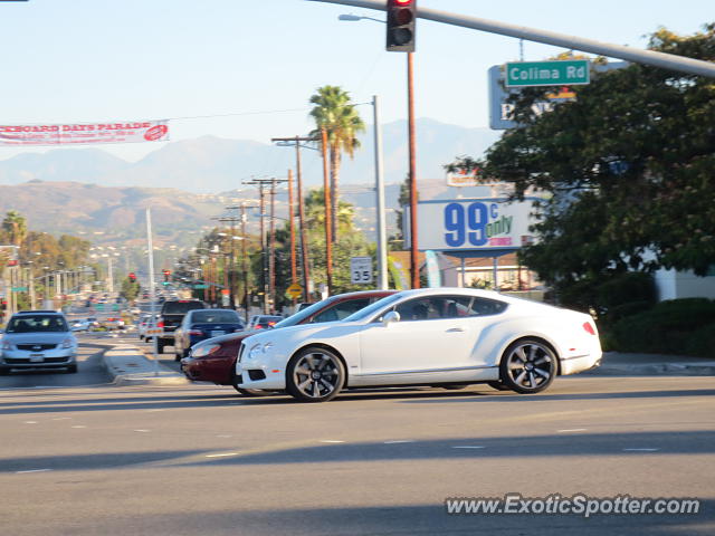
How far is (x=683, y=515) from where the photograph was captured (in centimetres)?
721

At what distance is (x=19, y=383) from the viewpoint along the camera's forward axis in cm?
2486

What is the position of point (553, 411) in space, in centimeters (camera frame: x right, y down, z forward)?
(233, 171, 1302)

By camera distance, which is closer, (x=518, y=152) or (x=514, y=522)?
(x=514, y=522)

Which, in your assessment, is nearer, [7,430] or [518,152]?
[7,430]

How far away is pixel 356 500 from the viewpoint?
312 inches

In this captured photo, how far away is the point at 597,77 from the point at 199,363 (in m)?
13.6

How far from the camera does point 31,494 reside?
340 inches

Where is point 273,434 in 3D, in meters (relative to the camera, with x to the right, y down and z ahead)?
(-0.90, 1.79, 11.73)

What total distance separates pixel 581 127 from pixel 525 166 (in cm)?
235

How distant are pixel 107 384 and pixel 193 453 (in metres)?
13.2

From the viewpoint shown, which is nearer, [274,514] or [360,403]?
[274,514]

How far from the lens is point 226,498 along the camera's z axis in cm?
815

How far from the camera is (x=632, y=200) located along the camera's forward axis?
972 inches

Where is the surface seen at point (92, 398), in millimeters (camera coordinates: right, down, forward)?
(-4406, 2161, 18172)

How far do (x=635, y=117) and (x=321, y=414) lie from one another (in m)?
13.8

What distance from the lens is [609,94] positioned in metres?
25.3

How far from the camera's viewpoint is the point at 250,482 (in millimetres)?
8789

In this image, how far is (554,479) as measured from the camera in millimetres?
8547

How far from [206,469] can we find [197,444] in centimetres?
166

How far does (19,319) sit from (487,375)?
59.1 feet

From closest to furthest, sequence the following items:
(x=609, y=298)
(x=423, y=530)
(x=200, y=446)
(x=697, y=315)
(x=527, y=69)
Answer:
(x=423, y=530) → (x=200, y=446) → (x=527, y=69) → (x=697, y=315) → (x=609, y=298)

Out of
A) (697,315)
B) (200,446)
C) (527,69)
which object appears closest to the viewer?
(200,446)
